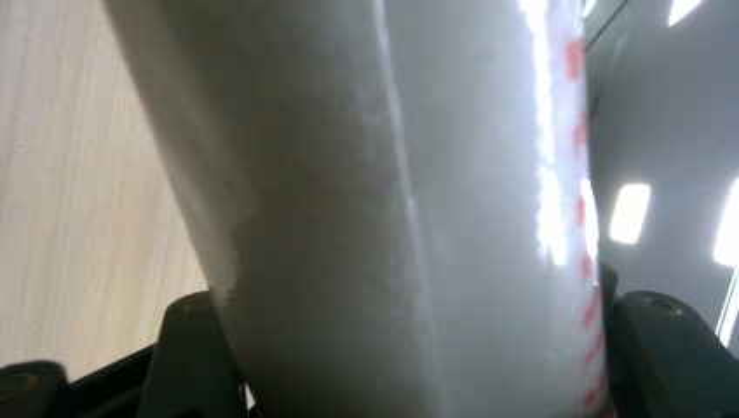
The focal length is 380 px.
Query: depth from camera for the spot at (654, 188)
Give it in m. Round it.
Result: 1.78 meters
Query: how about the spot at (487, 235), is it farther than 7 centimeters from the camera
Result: no
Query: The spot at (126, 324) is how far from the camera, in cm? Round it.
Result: 22 centimeters
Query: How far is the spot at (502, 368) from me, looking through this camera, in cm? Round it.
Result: 6 centimeters
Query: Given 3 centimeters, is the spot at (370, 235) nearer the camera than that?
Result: no
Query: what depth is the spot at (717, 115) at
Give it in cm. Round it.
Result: 157 centimeters
